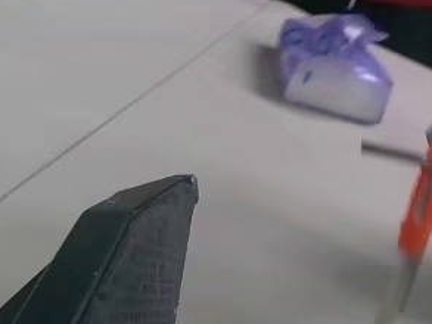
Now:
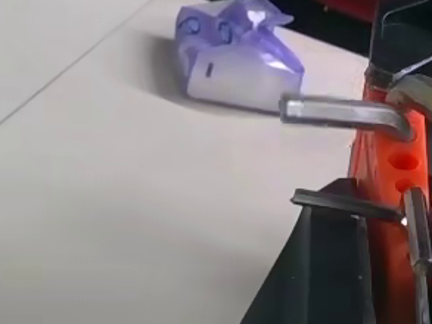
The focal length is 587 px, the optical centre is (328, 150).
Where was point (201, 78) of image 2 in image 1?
[298, 84]
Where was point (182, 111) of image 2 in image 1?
[279, 113]
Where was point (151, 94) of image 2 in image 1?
[253, 96]
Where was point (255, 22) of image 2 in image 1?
[352, 37]
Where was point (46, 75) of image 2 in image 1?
[167, 70]
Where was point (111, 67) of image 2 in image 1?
[221, 67]
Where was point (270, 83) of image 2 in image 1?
[361, 93]
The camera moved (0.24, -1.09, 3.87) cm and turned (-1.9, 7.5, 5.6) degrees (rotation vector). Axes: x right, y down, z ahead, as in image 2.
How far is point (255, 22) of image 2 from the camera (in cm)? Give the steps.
Match in image 1: (352, 37)
Lens distortion: small
Without the rotation = (352, 37) rotated by (1.9, -7.5, -5.6) degrees = (263, 18)
Parallax in x = 263 − 255 = 8 px, too small to triangulate
Depth by eye ≈ 48.7 cm
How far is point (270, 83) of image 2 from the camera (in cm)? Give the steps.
Match in image 1: (361, 93)
Lens distortion: small
Without the rotation = (361, 93) rotated by (1.9, -7.5, -5.6) degrees = (277, 74)
Parallax in y = 74 − 83 = -9 px, too small to triangulate
Depth by eye ≈ 47.1 cm
